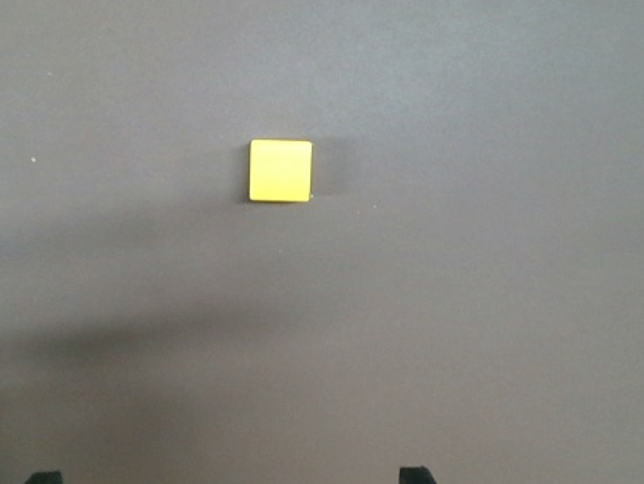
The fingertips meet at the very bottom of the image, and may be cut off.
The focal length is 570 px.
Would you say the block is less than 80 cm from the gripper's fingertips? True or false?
true
